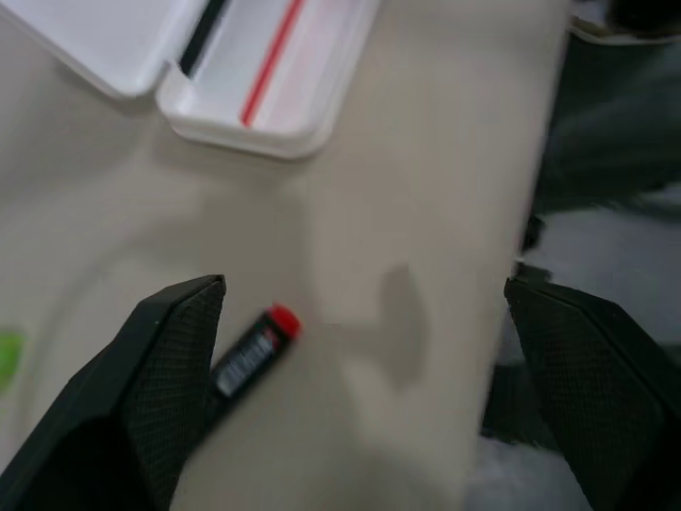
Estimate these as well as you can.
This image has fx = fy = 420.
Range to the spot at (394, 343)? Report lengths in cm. I'd say 15.5 centimetres.
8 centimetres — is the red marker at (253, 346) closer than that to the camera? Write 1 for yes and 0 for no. 0
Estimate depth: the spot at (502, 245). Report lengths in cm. 15.8 centimetres or so.
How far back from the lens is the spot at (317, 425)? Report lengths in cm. Somewhere near 15.0 centimetres.
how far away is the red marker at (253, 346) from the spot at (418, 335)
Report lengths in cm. I get 6.2 centimetres.
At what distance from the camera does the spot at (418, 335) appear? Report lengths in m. The depth is 0.154 metres.
